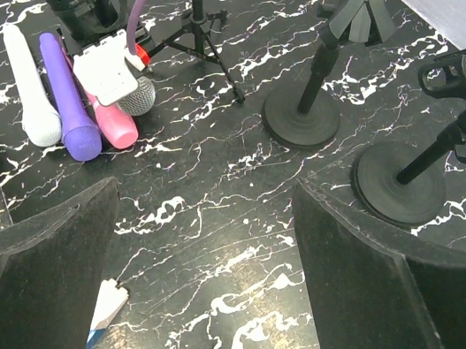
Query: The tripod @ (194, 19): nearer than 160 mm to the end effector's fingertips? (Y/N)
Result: N
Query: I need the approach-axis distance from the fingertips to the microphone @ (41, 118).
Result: That'd be 23.7 cm.
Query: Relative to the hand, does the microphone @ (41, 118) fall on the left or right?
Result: From what I can see, left.
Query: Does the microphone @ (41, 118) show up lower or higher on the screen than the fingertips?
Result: In the camera image, the microphone @ (41, 118) appears higher than the fingertips.
